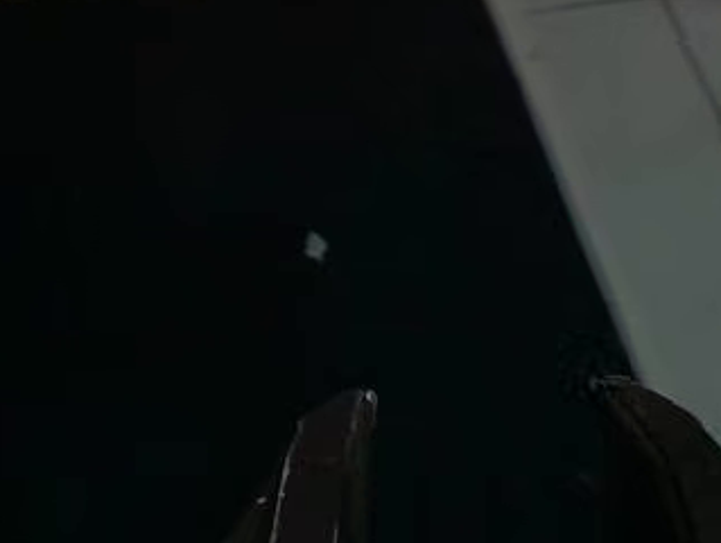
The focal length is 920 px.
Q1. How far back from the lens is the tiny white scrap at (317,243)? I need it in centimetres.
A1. 80.3 centimetres

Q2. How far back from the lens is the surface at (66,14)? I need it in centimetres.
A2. 91.0 centimetres

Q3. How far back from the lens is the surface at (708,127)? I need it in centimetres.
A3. 87.7 centimetres

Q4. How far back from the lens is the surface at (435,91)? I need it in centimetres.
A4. 88.1 centimetres

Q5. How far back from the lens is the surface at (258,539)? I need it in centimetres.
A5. 8.0 centimetres

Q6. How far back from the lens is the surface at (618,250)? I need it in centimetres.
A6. 81.4 centimetres

